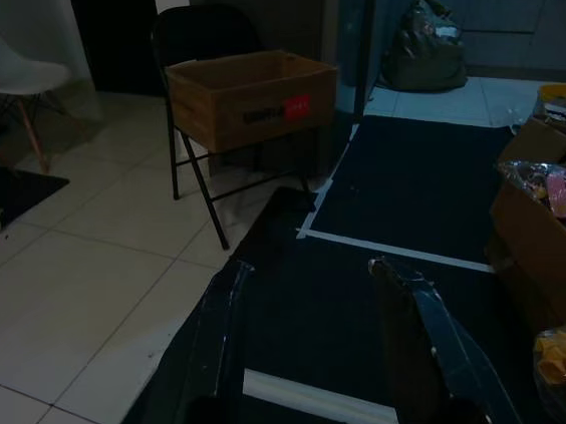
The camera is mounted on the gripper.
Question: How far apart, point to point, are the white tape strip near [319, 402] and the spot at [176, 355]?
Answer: They're about 38.2 in apart.

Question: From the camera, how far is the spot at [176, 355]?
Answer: Estimated at 2.8 in.

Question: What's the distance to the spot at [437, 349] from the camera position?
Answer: It's about 2.8 in away.

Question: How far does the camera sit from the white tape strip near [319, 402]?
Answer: Looks like 37.1 in.

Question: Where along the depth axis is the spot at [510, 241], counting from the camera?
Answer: Approximately 47.0 in.

